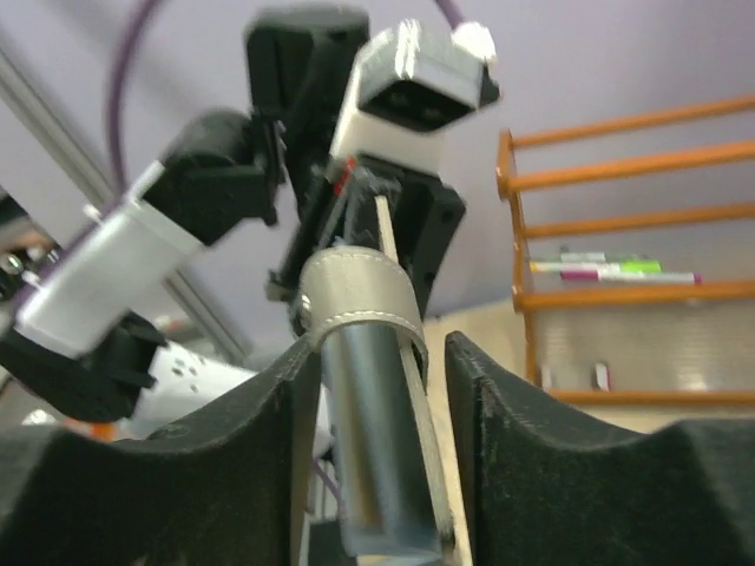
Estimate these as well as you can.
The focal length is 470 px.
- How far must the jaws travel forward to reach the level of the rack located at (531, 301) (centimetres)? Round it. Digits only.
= 24
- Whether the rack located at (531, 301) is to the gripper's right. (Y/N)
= Y
